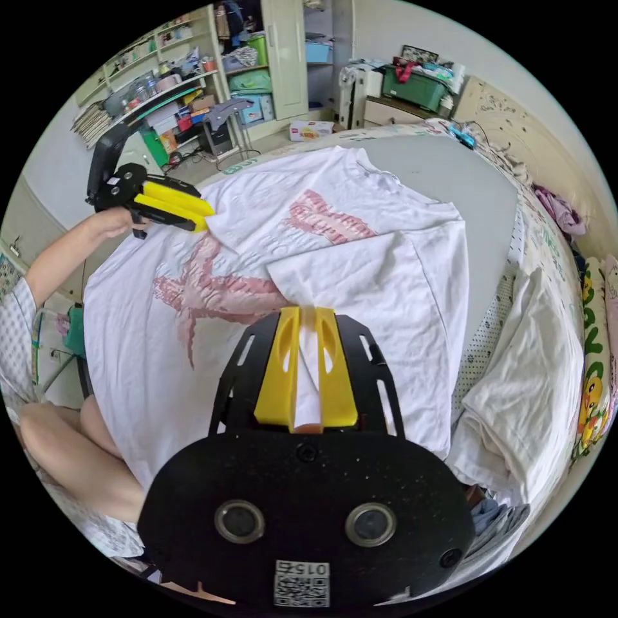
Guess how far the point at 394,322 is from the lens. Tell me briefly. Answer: Approximately 17.5cm.
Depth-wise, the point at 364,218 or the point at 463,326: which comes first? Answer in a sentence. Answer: The point at 463,326 is closest.
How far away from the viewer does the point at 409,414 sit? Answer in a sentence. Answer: It's roughly 14.5cm from the lens.
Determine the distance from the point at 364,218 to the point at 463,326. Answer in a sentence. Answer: I'd say 19.0cm.
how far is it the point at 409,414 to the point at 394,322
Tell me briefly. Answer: Somewhere around 9.3cm.
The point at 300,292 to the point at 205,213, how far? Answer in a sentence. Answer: It's about 18.2cm.
